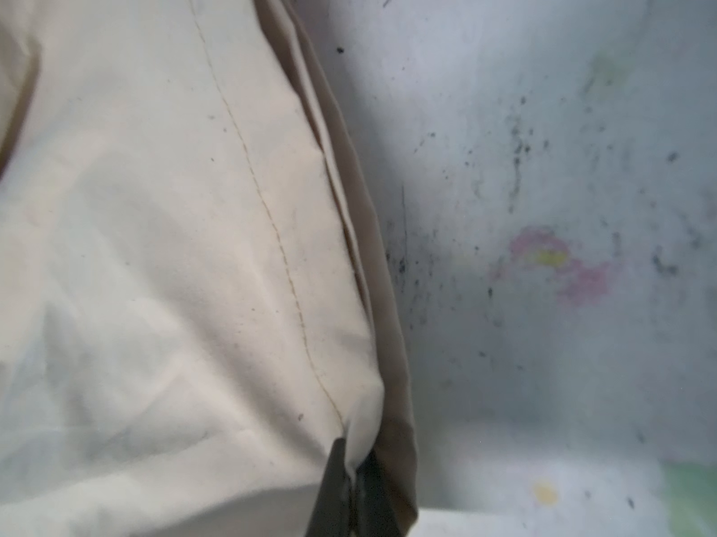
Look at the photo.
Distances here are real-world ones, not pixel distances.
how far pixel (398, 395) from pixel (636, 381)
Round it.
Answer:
7 cm
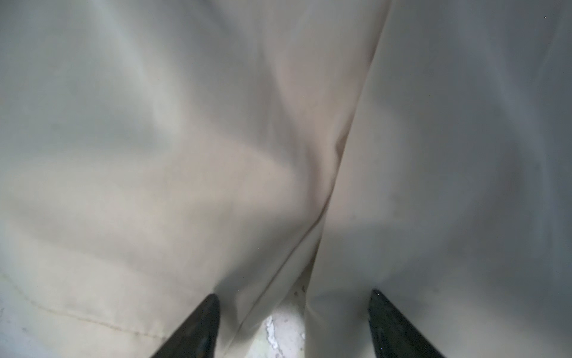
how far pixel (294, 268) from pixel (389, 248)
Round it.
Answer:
5 cm
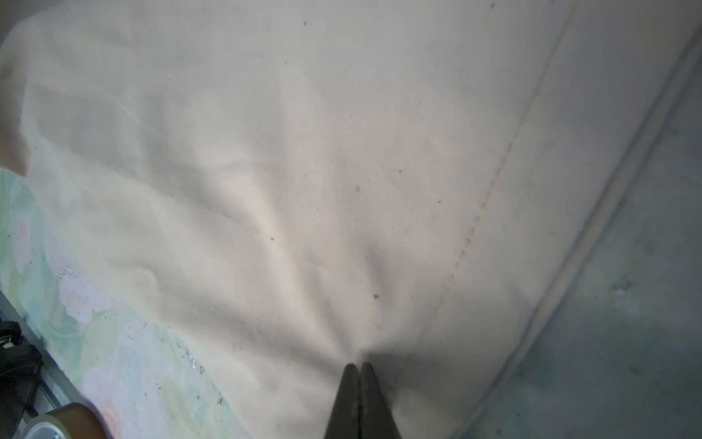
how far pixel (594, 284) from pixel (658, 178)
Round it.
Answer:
3 cm
